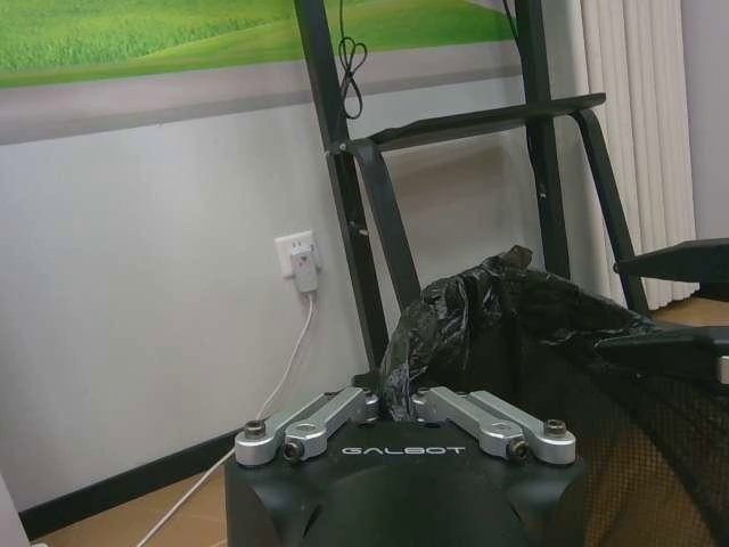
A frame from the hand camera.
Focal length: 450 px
Would you say the surface at 82,374 or the surface at 507,292 is farther from the camera? The surface at 82,374.
How far away does the surface at 190,172 sit from the point where this was shot? Roughly is fine. About 85 cm.
depth from camera for the surface at 38,389
Roughly is fine. About 80 cm.
distance camera the surface at 218,181
Roughly is fine. About 87 cm.
Checking: how far is the surface at 507,292 from the surface at 325,234? Roughly is fine. About 75 cm.
Checking: how far is the surface at 325,234 from my camera right now? Roughly is fine. About 98 cm.
